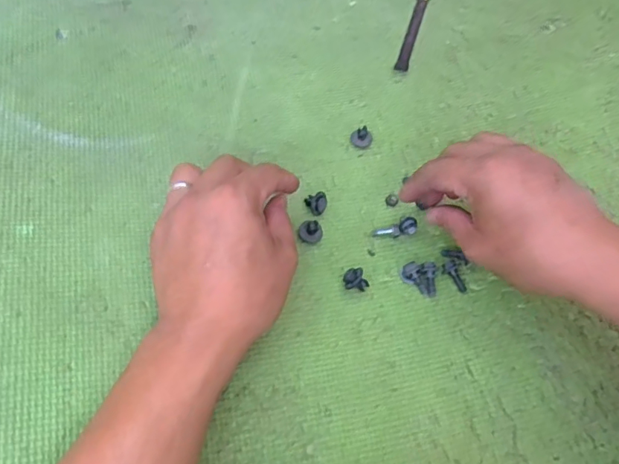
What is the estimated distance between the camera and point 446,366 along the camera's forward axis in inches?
14.86

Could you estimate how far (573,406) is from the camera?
366 mm

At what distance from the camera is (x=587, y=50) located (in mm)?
526

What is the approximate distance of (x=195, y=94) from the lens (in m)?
0.470

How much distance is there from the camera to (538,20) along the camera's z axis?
0.556 meters

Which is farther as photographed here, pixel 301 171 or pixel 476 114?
pixel 476 114

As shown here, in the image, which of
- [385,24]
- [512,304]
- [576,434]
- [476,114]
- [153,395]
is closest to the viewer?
[153,395]

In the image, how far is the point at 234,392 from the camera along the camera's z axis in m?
0.345

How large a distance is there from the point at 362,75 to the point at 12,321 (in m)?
0.375

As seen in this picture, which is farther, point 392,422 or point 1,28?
point 1,28

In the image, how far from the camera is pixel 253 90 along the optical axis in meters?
0.487

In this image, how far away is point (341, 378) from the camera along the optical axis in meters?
0.366

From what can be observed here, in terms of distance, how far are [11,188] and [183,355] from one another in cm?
19.2

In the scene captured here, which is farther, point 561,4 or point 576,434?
point 561,4

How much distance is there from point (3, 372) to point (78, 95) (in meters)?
0.232

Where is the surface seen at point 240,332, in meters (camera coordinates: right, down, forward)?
(-0.040, 0.059, 0.302)

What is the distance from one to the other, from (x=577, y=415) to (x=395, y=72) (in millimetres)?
345

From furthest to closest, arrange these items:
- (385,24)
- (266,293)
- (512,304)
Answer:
(385,24) → (512,304) → (266,293)

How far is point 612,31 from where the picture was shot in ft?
1.748

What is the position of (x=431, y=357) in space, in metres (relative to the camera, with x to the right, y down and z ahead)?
(0.090, 0.093, 0.380)

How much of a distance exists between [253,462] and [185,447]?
75mm

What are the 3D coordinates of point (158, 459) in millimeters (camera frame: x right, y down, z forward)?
(-75, 113, 255)

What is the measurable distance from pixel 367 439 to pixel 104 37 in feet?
1.357
